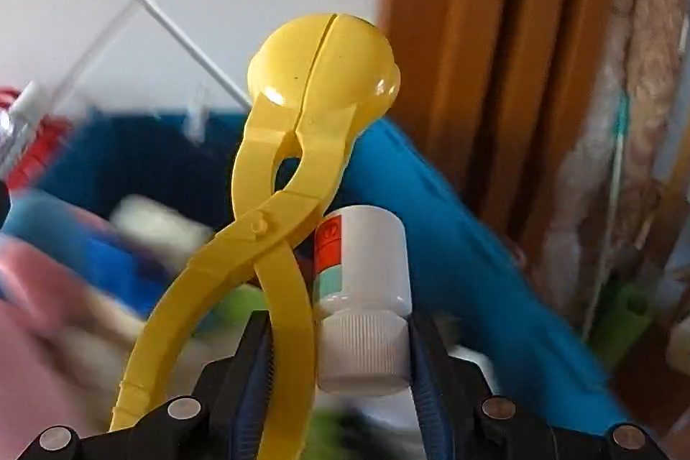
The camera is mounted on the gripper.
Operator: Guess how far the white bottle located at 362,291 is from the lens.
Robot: 4.2 in
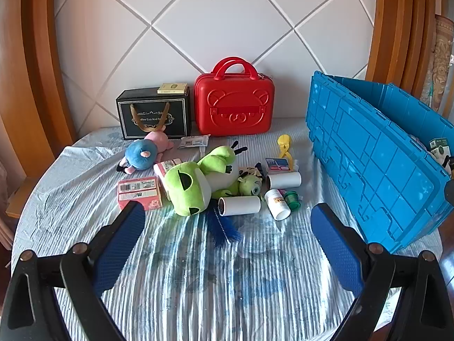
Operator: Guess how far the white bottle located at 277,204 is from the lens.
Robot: 20.0 in
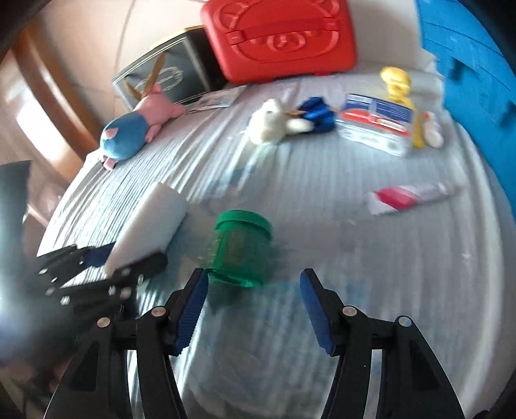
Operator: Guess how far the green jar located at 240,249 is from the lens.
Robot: 4.6 in
